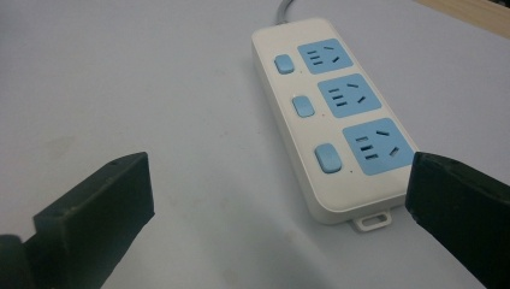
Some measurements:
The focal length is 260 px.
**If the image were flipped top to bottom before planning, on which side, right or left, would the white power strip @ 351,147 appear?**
Right.

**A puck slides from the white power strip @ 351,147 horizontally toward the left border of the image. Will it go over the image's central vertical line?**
Yes.

